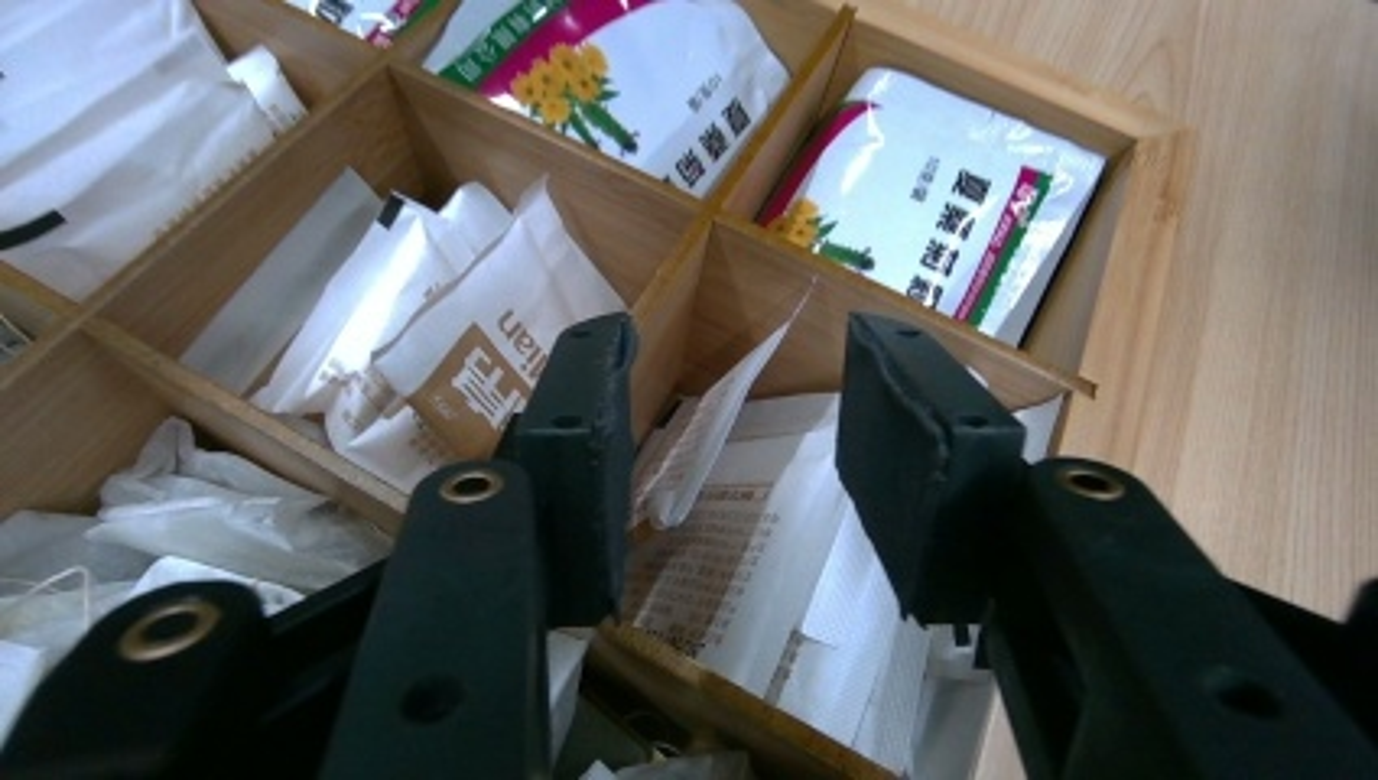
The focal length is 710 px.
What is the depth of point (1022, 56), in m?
0.15
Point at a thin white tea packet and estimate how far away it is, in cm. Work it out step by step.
Location: (934, 193)
Opposite edges: (813, 136), (1061, 252)
Span in pixels = √((1061 − 813)² + (252 − 136)²) = 274 px
True span ≈ 5.9 cm
Distance = focal length × true span ÷ span in pixels = 710 × 5.9 ÷ 274 = 15.3 cm
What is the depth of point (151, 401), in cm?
11.6
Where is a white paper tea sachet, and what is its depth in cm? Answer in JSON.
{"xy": [466, 359], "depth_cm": 12.1}
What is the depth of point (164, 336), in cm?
11.3
